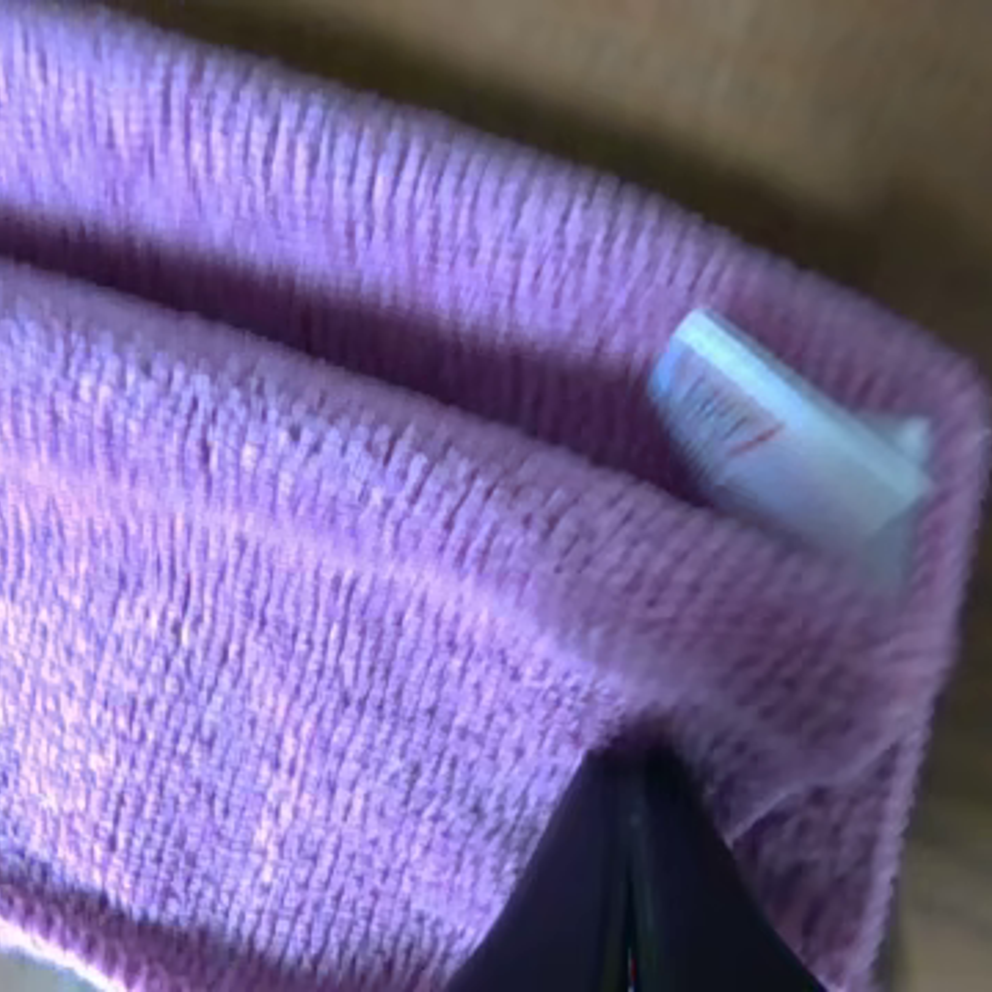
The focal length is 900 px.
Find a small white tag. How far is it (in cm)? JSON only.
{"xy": [806, 467], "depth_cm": 8.1}
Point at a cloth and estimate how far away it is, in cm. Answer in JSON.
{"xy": [243, 555], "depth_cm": 9.5}
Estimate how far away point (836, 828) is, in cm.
9.0
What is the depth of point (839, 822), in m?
0.090
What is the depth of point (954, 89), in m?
0.080
